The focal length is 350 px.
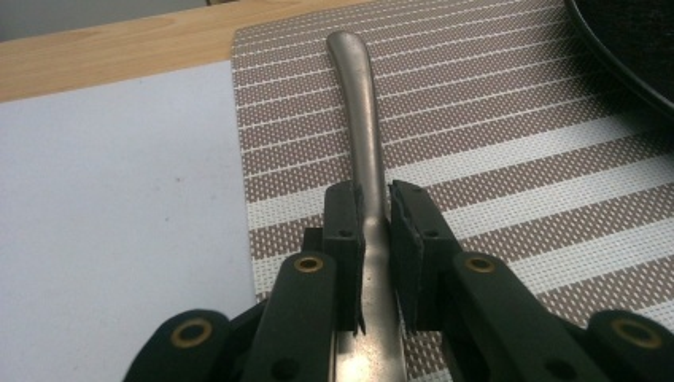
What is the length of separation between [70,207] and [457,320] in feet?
0.45

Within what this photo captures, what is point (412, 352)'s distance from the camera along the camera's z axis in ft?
0.27

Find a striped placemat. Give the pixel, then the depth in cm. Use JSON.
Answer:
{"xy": [511, 159], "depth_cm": 12.9}

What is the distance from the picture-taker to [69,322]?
104mm

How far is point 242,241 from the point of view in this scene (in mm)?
117

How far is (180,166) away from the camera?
13.6cm

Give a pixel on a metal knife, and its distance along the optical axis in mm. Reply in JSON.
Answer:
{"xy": [361, 134], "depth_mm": 128}

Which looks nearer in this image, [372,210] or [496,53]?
[372,210]

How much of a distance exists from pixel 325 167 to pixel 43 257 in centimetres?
10.2

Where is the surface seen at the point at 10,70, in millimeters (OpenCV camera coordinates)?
(-196, -72, 205)

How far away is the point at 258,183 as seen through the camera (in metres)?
0.13

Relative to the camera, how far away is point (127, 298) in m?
0.11

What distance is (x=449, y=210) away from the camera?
0.12 m

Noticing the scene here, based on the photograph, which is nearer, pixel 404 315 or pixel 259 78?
pixel 404 315

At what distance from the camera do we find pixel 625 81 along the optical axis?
0.391 ft

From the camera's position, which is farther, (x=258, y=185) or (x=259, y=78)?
(x=259, y=78)

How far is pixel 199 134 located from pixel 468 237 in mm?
113

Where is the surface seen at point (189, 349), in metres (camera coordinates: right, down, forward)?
(-0.023, 0.025, 0.053)
